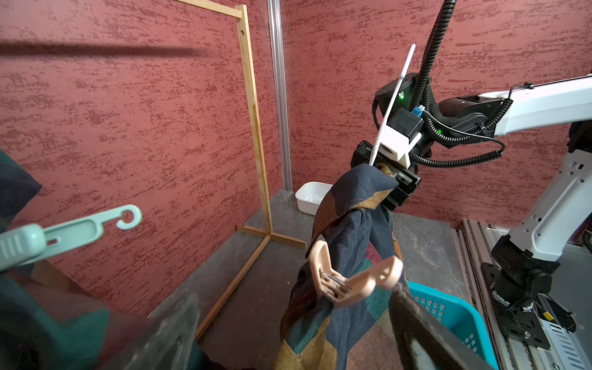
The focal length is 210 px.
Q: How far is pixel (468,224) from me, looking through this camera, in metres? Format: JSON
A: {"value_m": 0.739}
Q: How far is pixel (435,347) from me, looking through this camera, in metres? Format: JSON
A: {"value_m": 0.066}
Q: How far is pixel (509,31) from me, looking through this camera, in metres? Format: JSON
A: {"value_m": 0.538}
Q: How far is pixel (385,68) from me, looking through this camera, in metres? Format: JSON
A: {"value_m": 0.694}
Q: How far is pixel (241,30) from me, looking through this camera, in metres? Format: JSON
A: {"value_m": 0.456}
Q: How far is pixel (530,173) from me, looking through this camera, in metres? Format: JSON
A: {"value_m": 0.628}
